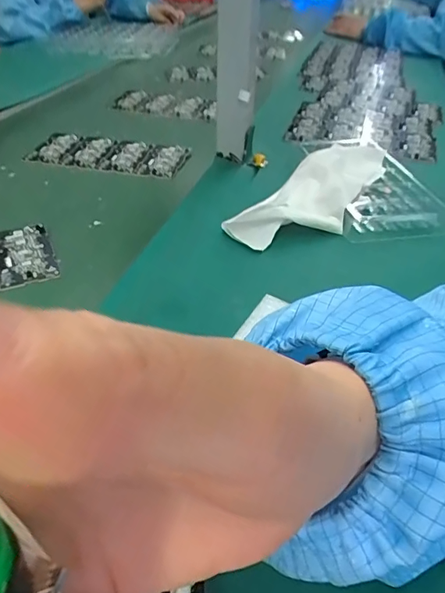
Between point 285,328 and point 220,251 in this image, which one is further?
point 220,251

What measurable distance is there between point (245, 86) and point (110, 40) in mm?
757

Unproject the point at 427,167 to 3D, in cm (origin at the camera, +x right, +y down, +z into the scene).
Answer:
(30.2, -19.0, 68.5)

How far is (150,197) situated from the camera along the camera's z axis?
0.734m

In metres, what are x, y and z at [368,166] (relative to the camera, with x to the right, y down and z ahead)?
(0.188, -0.168, 0.601)

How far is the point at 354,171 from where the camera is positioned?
58.3 centimetres

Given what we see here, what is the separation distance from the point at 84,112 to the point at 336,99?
0.475 m

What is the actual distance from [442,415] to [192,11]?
205.5cm

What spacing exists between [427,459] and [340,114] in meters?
0.807

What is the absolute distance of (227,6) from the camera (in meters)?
0.503

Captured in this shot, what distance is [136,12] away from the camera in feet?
5.326

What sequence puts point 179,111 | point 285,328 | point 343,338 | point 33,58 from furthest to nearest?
point 33,58, point 179,111, point 285,328, point 343,338

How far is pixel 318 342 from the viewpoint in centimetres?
14.5

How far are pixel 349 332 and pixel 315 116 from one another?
73.0 centimetres

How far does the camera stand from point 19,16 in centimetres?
131.9

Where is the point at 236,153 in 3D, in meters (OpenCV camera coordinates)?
(0.018, -0.193, 0.627)

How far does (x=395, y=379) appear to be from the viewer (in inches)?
5.26

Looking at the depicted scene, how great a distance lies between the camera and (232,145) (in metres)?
0.622

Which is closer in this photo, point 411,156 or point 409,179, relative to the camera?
point 409,179

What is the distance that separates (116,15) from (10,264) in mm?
1579

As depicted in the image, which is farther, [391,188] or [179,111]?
[179,111]

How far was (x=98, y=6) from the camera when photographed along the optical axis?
1345mm

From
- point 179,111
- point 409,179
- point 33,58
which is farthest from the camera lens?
point 33,58
